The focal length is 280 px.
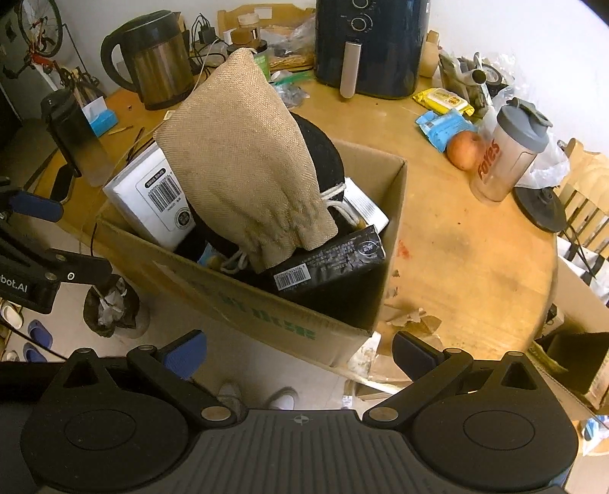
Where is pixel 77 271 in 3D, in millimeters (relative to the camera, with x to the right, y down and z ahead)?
(-126, 4, 126)

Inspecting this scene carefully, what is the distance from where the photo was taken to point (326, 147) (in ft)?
0.61

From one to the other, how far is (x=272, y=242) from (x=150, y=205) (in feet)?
0.42

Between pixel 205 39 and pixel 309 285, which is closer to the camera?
pixel 309 285

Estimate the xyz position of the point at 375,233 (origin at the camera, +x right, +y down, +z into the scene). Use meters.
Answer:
(0.047, -0.019, 0.176)

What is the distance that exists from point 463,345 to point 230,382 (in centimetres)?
88.4

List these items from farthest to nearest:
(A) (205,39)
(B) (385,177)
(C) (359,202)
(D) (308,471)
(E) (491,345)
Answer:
(A) (205,39), (E) (491,345), (B) (385,177), (C) (359,202), (D) (308,471)

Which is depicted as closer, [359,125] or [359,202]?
[359,202]

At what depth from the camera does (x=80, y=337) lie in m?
1.08

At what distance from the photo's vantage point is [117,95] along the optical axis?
27.44 inches

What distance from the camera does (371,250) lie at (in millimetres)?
176

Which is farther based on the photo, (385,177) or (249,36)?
(249,36)

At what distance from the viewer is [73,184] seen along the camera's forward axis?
492 millimetres

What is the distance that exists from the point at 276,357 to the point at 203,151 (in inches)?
37.55

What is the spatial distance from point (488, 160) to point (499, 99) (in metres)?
0.23

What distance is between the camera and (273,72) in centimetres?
63.6

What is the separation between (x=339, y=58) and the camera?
0.50 metres

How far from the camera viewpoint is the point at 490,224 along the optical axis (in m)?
0.40

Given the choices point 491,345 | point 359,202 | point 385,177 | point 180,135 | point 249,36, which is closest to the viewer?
point 180,135

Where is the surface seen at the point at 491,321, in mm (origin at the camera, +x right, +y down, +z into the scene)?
(268, 79, 328)

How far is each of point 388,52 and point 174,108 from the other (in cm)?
52.3

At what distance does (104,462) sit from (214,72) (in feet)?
0.60

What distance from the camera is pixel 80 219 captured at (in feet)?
1.45
